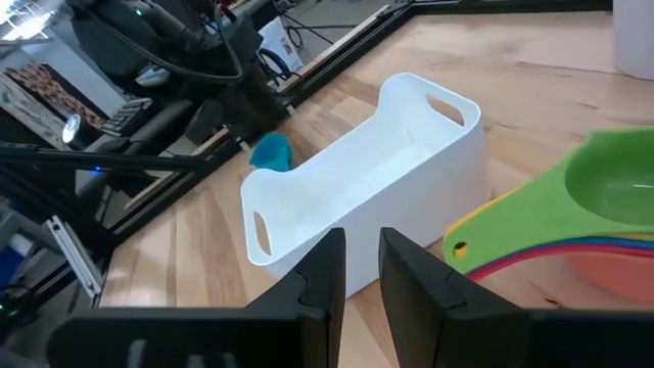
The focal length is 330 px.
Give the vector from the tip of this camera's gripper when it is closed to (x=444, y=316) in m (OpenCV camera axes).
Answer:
(0.009, 0.004, -0.053)

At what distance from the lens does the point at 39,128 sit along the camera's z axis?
11.722 feet

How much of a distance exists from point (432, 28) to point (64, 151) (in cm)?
64.0

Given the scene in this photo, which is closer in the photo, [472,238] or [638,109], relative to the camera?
[472,238]

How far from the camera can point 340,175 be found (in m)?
0.35

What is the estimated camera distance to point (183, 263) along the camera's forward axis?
44.4 cm

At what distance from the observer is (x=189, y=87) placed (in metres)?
0.39

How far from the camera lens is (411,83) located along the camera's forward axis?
307 millimetres

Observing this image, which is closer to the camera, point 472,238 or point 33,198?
point 472,238

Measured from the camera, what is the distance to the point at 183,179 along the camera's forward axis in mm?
612

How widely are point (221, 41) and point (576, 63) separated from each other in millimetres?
379

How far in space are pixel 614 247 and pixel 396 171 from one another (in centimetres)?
21.8

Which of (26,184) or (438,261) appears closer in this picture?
(438,261)

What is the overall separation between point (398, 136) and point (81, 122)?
158.9 cm

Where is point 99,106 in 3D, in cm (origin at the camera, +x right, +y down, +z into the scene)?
(-320.0, -111.5, 445.7)

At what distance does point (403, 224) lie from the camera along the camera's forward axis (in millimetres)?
238

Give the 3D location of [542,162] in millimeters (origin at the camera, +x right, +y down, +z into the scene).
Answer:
(173, -21, 268)

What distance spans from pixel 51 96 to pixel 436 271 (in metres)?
5.71

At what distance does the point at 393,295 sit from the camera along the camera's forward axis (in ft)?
0.27

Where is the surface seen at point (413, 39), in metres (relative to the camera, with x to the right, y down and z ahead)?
(0.145, -0.264, 0.580)

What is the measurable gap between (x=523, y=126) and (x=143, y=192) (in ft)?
2.29

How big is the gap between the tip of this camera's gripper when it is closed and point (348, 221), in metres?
0.11

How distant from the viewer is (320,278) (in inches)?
2.71

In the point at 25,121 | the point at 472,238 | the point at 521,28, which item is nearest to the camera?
the point at 472,238

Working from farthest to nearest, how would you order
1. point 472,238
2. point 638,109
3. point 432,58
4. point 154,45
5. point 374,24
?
point 374,24, point 432,58, point 154,45, point 638,109, point 472,238

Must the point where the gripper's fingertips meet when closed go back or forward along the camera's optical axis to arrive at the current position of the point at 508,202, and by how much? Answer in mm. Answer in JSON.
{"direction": "forward", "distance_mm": 75}

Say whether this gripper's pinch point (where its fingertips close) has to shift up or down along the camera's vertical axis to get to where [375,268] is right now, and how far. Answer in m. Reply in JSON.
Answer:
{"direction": "down", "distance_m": 0.045}
